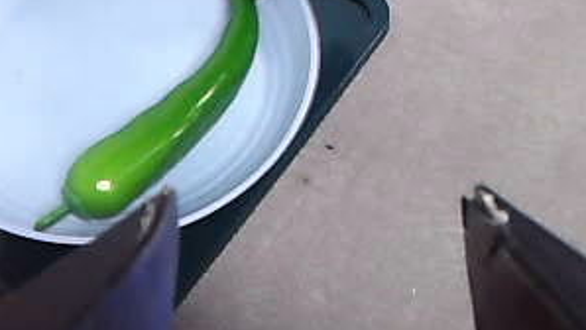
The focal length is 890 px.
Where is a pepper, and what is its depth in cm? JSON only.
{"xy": [126, 160], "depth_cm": 43.7}
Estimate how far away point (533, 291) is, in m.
0.100
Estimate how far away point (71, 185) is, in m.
0.430
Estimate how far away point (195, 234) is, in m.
0.461
